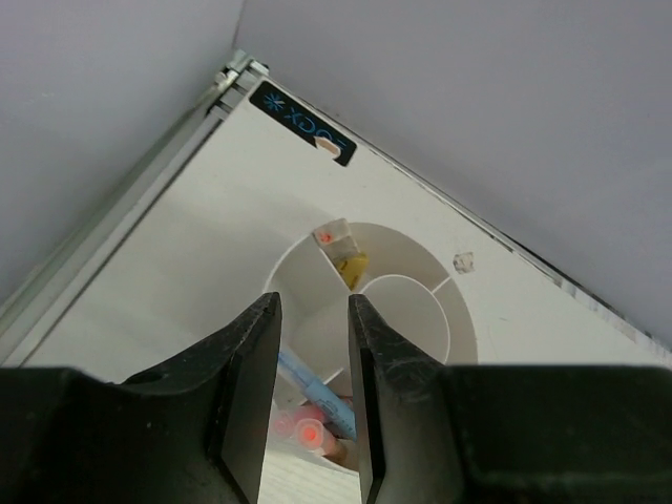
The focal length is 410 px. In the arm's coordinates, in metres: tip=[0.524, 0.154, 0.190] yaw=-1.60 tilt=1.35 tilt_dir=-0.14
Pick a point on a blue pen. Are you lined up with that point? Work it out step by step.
Blue pen: at (292, 370)
Where the gripper would land if lowered vertically: (216, 371)
Gap right in the picture ≈ 0.015 m
Gap up in the picture ≈ -0.014 m
Picture right, in the arm's axes = (cos(yaw), sin(yaw)) = (cos(-1.60), sin(-1.60)) = (-0.029, -1.000)
Picture up, in the arm's axes = (-sin(yaw), cos(yaw)) = (1.000, -0.029)
Move = gap right * picture right + gap up * picture up = 0.015 * (-0.029, -1.000) + (-0.014) * (1.000, -0.029) = (-0.014, -0.015) m
New position = tip + move = (0.524, 0.154) + (-0.014, -0.015) = (0.510, 0.139) m
Length of the move = sqrt((-0.014)^2 + (-0.015)^2) = 0.021 m
Lined up (within 0.02 m)? 0.021 >= 0.02, so no
